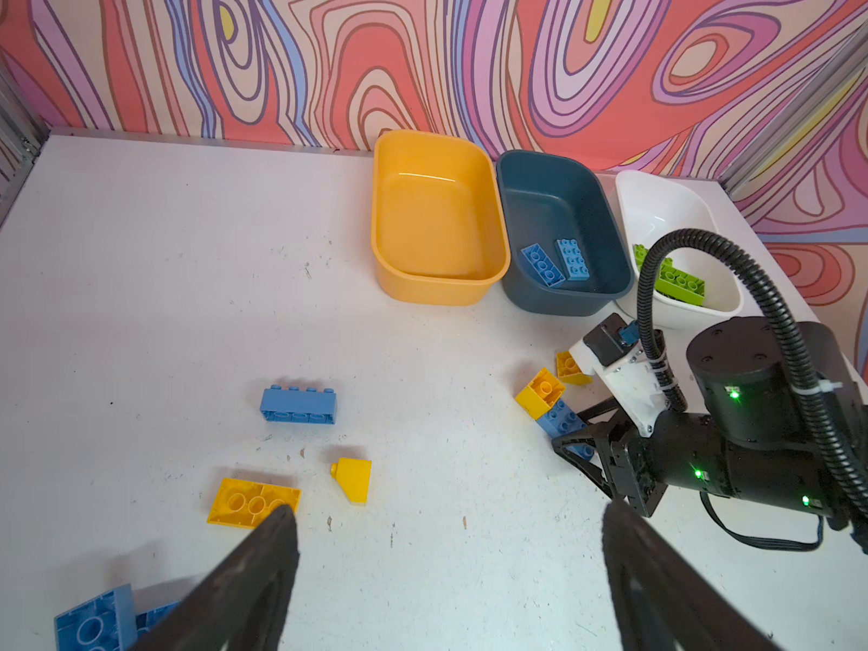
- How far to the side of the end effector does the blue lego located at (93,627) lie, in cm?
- left: 22.1 cm
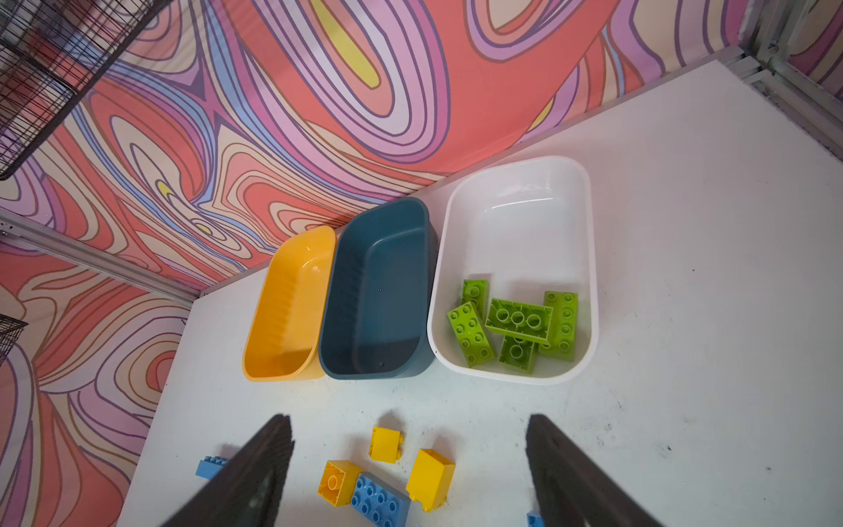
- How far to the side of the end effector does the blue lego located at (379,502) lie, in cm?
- left: 2.5 cm
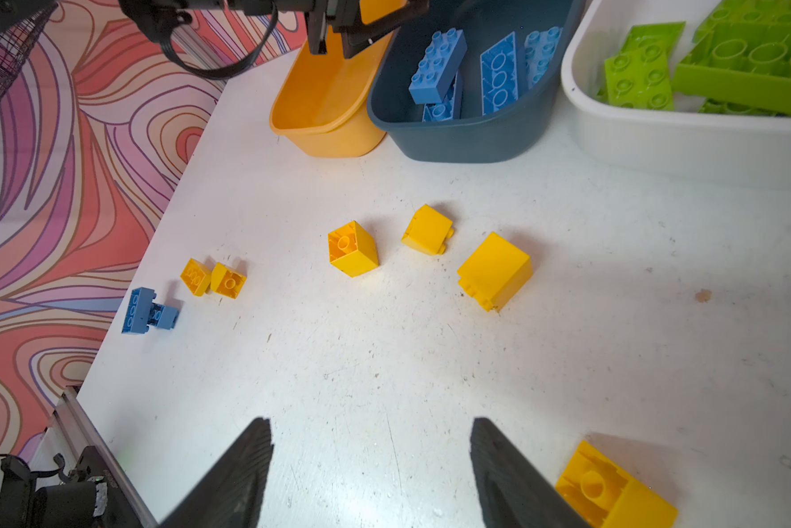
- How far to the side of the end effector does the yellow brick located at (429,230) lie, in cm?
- right: 5.7 cm
